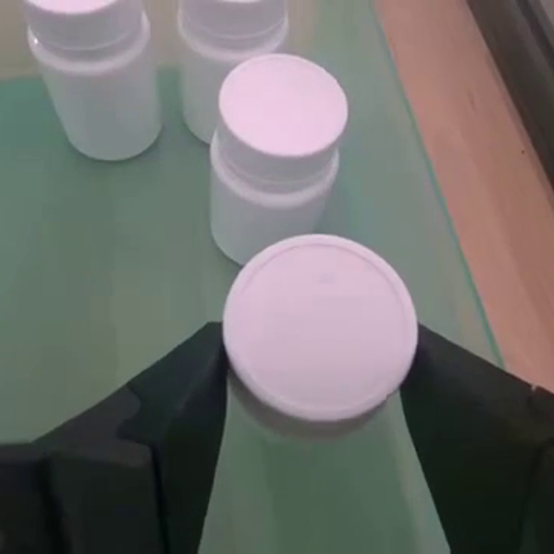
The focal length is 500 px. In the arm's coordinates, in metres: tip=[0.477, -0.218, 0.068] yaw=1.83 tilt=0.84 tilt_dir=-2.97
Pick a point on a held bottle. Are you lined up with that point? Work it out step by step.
Held bottle: pixel (319, 327)
Spot straight below the gripper: (309, 360)
Gap right in the image ~ -0.001 m
Gap up in the image ~ 0.000 m
Image right, in the arm's axes = (cos(yaw), sin(yaw)) = (cos(1.83), sin(1.83)) = (-0.256, 0.967)
Image up, in the arm's axes = (-sin(yaw), cos(yaw)) = (-0.967, -0.256)
Move = gap right * image right + gap up * image up = -0.001 * (-0.256, 0.967) + 0.000 * (-0.967, -0.256) = (0.000, -0.001) m
Goal = tip + move = (0.477, -0.218) + (0.000, -0.001) = (0.477, -0.219) m
Distance to move = sqrt(0.000**2 + (-0.001)**2) = 0.001 m
Lined up (within 0.02 m)? 0.001 < 0.02, so yes
